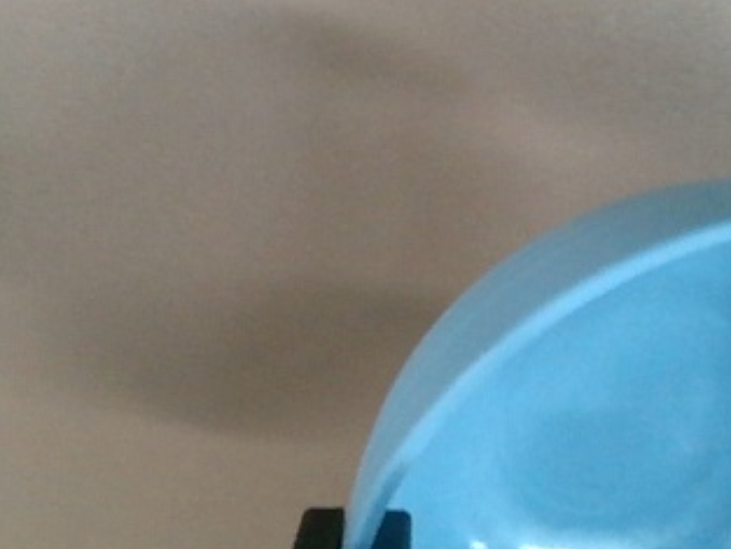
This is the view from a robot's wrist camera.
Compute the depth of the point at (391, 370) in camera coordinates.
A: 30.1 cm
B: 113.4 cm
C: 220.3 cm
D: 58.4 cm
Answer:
A
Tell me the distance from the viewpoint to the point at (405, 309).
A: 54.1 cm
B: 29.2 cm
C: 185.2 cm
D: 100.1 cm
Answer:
B
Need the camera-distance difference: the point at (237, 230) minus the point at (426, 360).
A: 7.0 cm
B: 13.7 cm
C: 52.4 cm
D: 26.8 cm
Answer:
B
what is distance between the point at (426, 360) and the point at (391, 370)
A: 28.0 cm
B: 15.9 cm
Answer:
B
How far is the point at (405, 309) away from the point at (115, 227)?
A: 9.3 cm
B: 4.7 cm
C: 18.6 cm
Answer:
A
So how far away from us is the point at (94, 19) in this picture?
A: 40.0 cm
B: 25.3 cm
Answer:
B
